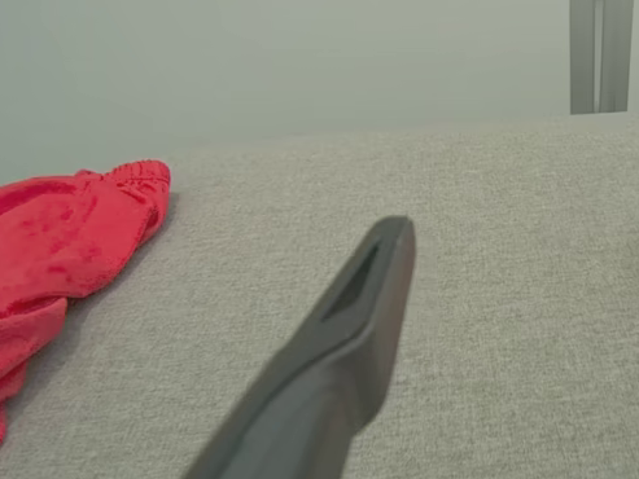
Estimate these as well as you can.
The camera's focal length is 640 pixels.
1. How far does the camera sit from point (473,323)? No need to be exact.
About 29 centimetres.
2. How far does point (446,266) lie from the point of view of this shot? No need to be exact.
Point (446,266) sits about 33 centimetres away.
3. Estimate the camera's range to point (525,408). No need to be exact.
About 24 centimetres.
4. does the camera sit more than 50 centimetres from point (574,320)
nope
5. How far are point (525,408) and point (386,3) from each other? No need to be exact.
It comes to 63 centimetres.
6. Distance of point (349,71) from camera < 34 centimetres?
nope
